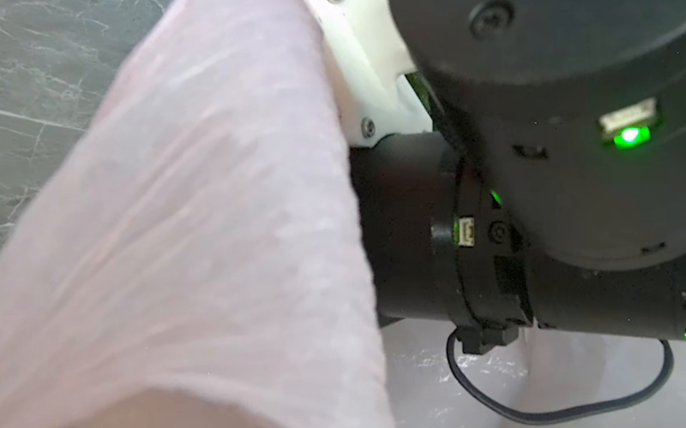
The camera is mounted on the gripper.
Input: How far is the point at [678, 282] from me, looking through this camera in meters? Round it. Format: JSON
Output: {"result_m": 0.12}
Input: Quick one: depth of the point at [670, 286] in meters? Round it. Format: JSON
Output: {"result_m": 0.13}
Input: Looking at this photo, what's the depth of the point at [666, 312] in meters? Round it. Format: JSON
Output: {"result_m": 0.13}
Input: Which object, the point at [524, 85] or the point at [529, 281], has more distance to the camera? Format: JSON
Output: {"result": "point at [529, 281]"}
